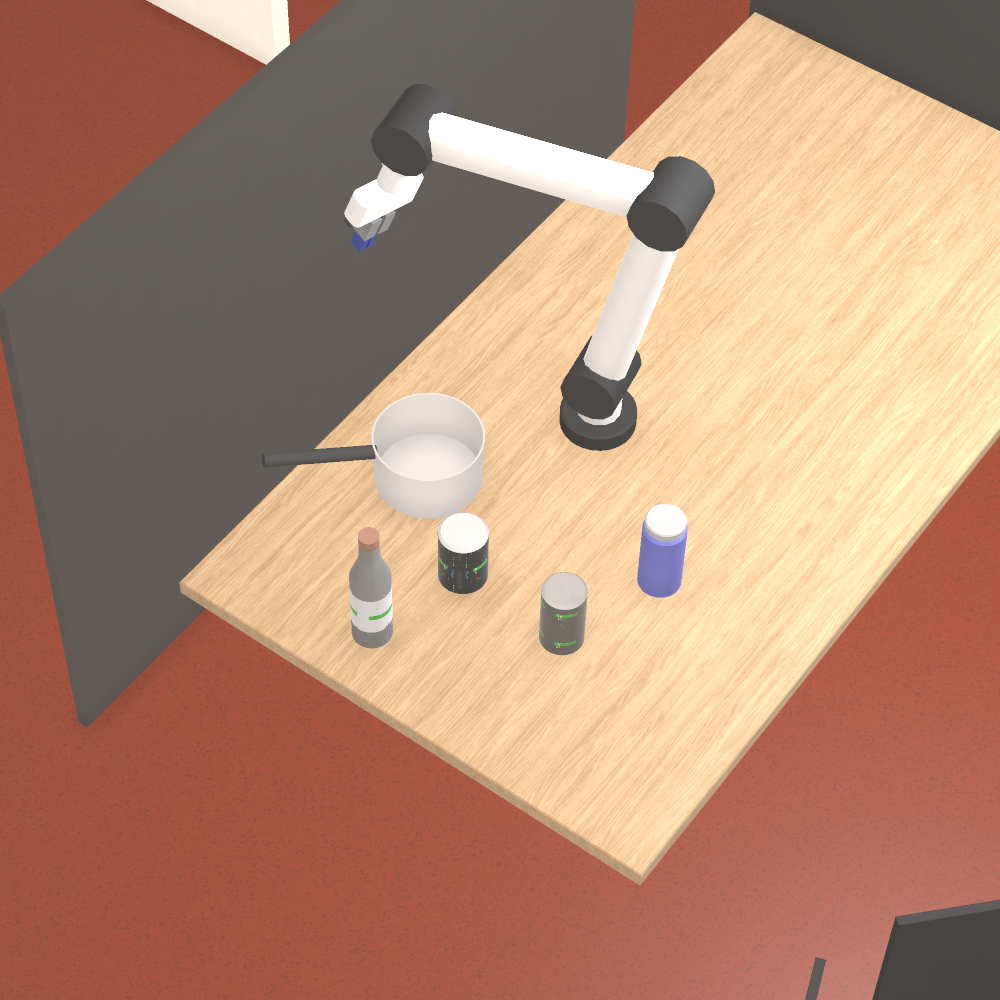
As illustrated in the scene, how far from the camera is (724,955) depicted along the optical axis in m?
4.19

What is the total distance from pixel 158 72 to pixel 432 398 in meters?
1.74

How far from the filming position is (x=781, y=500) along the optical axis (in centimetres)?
396.2

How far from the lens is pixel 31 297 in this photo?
143.22 inches

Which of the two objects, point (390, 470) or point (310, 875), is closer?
point (390, 470)

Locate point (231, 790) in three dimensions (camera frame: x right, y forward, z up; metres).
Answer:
(-0.448, 4.360, -0.484)

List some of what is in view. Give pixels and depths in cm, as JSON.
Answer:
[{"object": "jar", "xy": [662, 550], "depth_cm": 374.8}, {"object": "can", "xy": [463, 553], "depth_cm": 375.9}]

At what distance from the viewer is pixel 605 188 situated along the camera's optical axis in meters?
3.61

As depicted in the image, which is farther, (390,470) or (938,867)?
(938,867)

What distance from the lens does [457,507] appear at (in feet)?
12.89

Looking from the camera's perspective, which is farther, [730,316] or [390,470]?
[730,316]

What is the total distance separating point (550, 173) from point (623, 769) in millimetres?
839

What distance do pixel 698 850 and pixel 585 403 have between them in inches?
32.71

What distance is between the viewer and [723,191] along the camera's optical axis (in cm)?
436.1

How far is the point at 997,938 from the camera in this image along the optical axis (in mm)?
3549

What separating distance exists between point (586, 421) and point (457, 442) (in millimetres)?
201

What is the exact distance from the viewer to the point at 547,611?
12.161 feet

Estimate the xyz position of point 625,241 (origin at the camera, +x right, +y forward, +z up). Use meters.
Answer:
(0.206, 4.287, 0.424)
